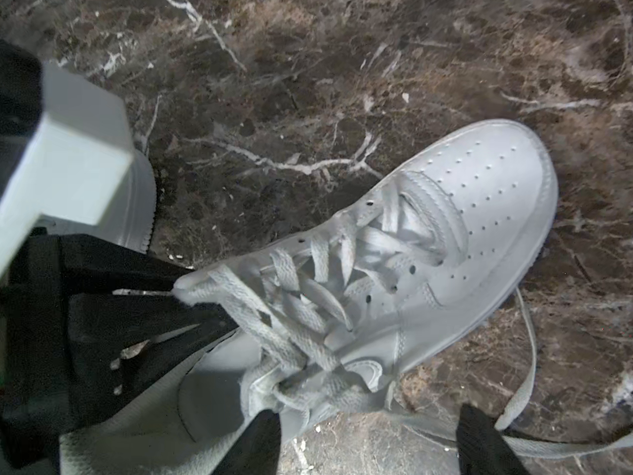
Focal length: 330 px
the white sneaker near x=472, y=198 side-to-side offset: 5.5 cm right
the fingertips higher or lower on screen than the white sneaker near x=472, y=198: lower
